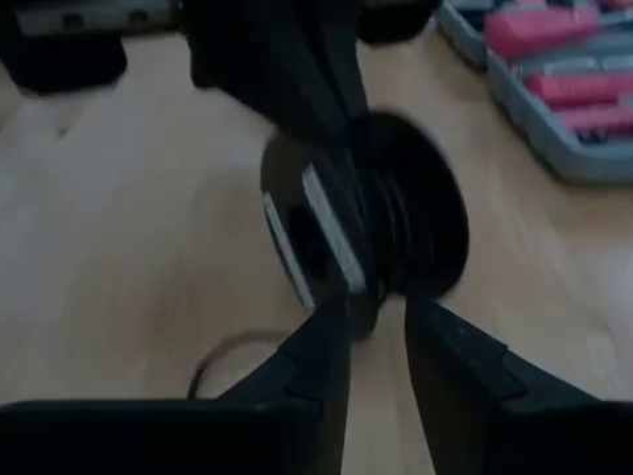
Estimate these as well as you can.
Between the spot at (x=7, y=298) and the spot at (x=90, y=384), which is nearer the lens?
A. the spot at (x=90, y=384)
B. the spot at (x=7, y=298)
=> A. the spot at (x=90, y=384)
Between the spot at (x=319, y=120) and the spot at (x=127, y=331), which is nearer the lens?
A. the spot at (x=127, y=331)
B. the spot at (x=319, y=120)
=> B. the spot at (x=319, y=120)
Between the spot at (x=483, y=186) and the spot at (x=364, y=374), which is nearer the lens?
A. the spot at (x=483, y=186)
B. the spot at (x=364, y=374)
=> B. the spot at (x=364, y=374)
Camera-to-spot at (x=148, y=23) range?
A. 56 millimetres
B. 93 millimetres
C. 155 millimetres
D. 33 millimetres
=> C. 155 millimetres
how far is it the spot at (x=90, y=384) to the spot at (x=127, y=331)
A. 22 millimetres
B. 40 millimetres
=> A. 22 millimetres
